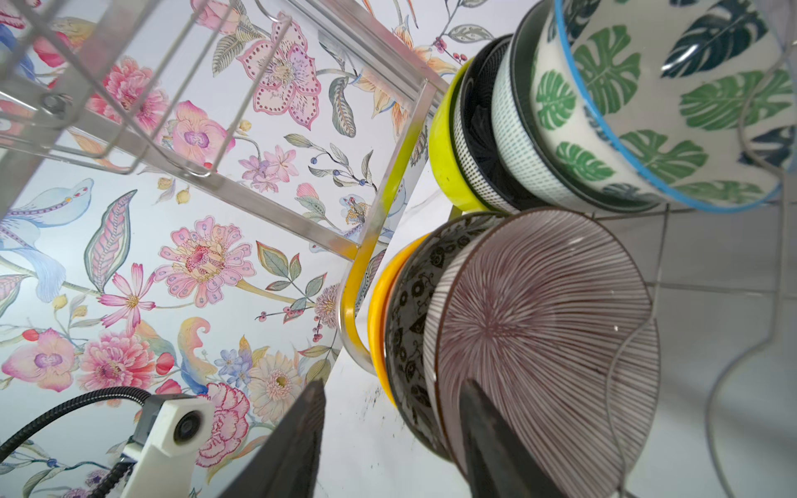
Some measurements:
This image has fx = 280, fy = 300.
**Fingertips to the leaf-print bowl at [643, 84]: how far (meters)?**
About 0.206 m from the leaf-print bowl at [643, 84].

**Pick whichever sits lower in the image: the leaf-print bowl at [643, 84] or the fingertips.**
In the image, the fingertips appear lower than the leaf-print bowl at [643, 84].

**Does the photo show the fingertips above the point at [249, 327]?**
No.

